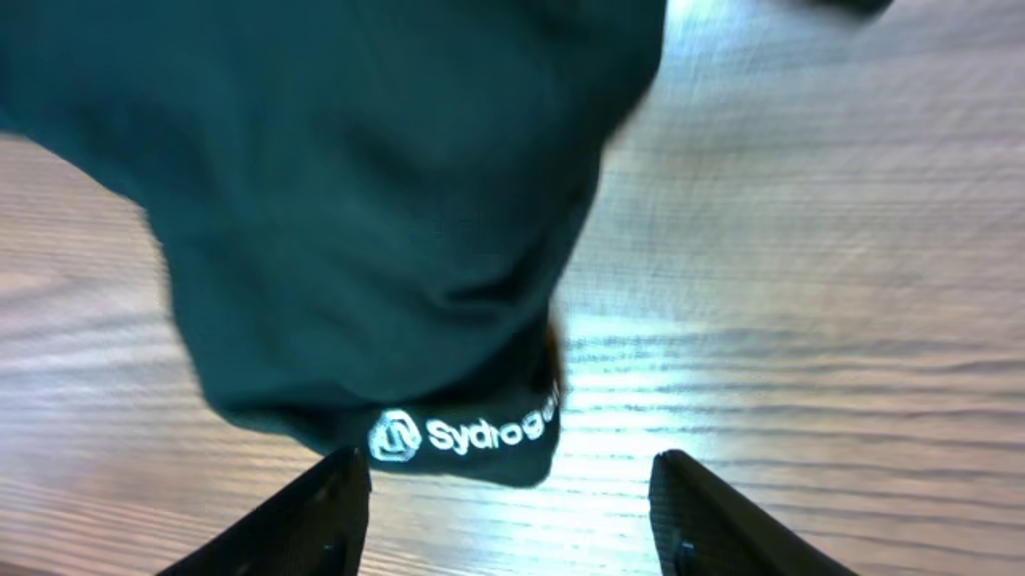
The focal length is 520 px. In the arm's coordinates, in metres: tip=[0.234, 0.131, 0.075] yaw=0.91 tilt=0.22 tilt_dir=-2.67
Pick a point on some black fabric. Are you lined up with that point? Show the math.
Black fabric: at (349, 143)
Going straight down, the gripper lands at: (559, 307)
Error right in the picture: about -0.065 m
Error up in the picture: about 0.054 m
Picture right, in the arm's axes = (cos(yaw), sin(yaw)) = (cos(0.91), sin(0.91)) = (0.614, 0.790)
Picture up, in the arm's axes = (-sin(yaw), cos(yaw)) = (-0.790, 0.614)
Move = error right * picture right + error up * picture up = -0.065 * (0.614, 0.790) + 0.054 * (-0.790, 0.614) = (-0.083, -0.018) m
Target = tip + move = (0.234, 0.131) + (-0.083, -0.018) = (0.151, 0.113) m
Length of the move = sqrt((-0.083)^2 + (-0.018)^2) = 0.085 m
Lined up (within 0.02 m)? 0.085 >= 0.02, so no
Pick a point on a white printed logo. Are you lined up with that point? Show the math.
White printed logo: at (393, 437)
Going straight down, the gripper lands at: (559, 307)
Error right in the picture: about -0.051 m
Error up in the picture: about -0.041 m
Picture right, in the arm's axes = (cos(yaw), sin(yaw)) = (cos(0.91), sin(0.91)) = (0.614, 0.790)
Picture up, in the arm's axes = (-sin(yaw), cos(yaw)) = (-0.790, 0.614)
Move = error right * picture right + error up * picture up = -0.051 * (0.614, 0.790) + (-0.041) * (-0.790, 0.614) = (0.001, -0.065) m
Target = tip + move = (0.234, 0.131) + (0.001, -0.065) = (0.235, 0.066) m
Length of the move = sqrt(0.001^2 + (-0.065)^2) = 0.065 m
Lined up (within 0.02 m)? 0.065 >= 0.02, so no
